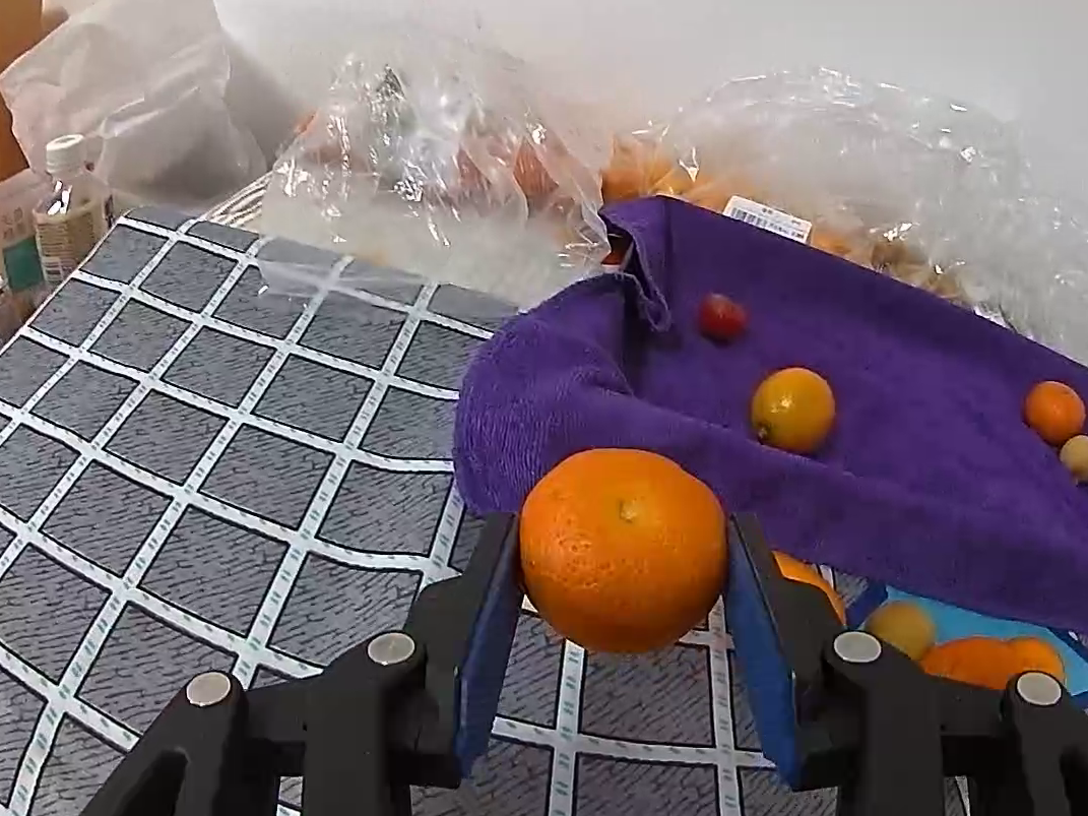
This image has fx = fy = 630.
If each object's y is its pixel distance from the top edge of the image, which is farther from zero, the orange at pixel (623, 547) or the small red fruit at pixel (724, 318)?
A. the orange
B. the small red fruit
A.
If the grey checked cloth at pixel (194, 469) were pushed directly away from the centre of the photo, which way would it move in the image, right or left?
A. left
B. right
A.
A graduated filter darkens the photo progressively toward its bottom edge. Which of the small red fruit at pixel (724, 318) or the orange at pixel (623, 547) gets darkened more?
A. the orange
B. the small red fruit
A.
